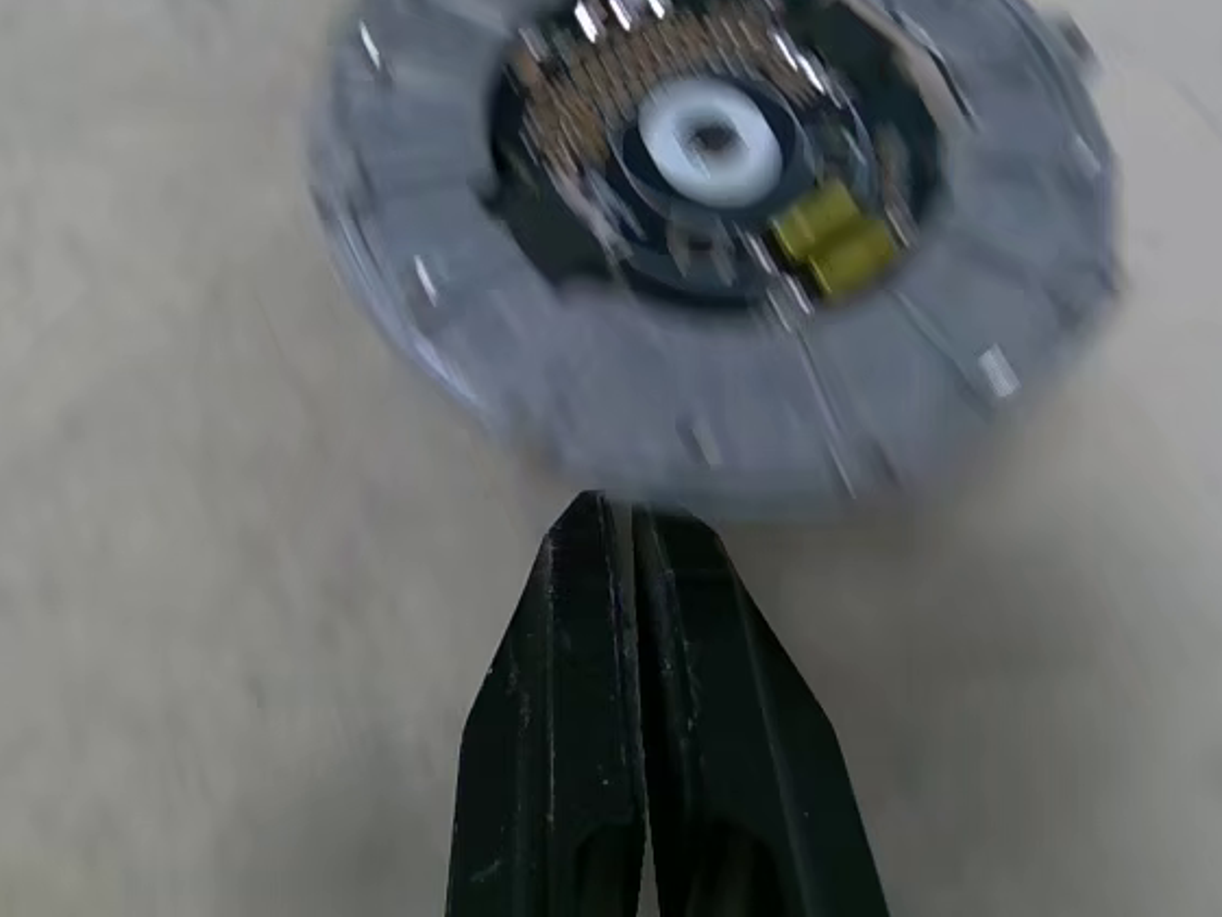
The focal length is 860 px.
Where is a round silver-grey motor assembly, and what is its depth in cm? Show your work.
Location: (737, 236)
Edge pixels: (314, 193), (1111, 193)
Span in the image = 1111 - 314 = 797 px
Real span ≈ 9.4 cm
Distance from the camera = focal length · real span / span in the image = 860 · 9.4 / 797 = 10.1 cm
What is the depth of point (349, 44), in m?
0.101
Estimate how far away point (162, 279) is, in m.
0.122
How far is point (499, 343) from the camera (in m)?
0.088
